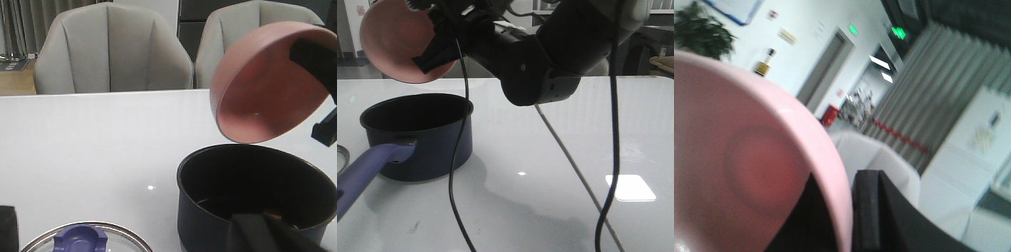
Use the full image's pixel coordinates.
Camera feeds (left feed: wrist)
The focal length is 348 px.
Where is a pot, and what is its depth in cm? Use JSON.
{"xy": [254, 203], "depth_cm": 48.7}
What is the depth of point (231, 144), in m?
0.468
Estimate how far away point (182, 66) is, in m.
1.076
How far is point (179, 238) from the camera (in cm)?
44.0
